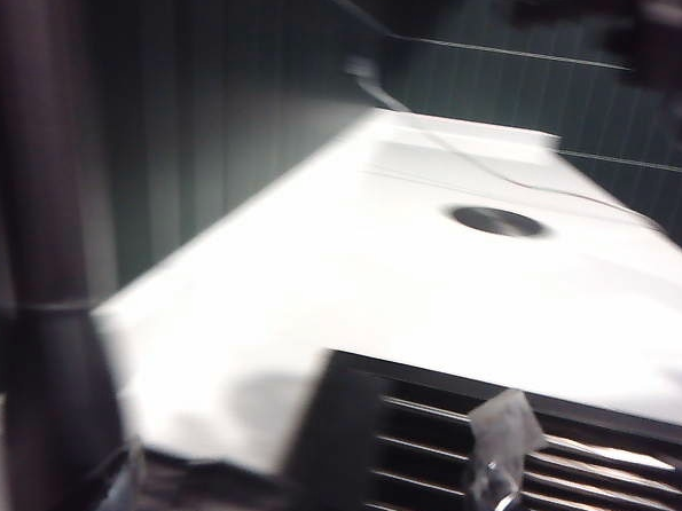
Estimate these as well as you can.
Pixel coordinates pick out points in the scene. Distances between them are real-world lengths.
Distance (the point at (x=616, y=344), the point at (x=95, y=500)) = 50.5 centimeters
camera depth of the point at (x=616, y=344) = 48.8 centimeters
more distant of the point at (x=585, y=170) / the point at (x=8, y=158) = the point at (x=585, y=170)
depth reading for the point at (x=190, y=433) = 30.6 centimeters
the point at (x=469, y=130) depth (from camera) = 182.4 centimeters
